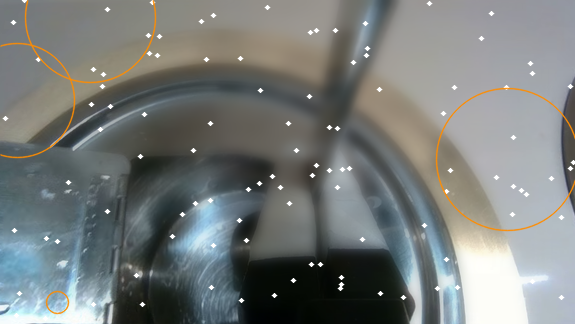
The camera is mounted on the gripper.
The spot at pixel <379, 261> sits 3 inches from the camera.
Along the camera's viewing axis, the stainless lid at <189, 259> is 6 inches out.
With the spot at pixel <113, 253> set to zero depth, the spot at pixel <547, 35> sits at 3 inches.
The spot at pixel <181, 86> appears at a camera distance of 7 inches.
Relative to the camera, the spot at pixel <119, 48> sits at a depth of 8 inches.
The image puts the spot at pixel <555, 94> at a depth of 8 inches.
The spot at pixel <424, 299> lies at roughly 6 inches from the camera.
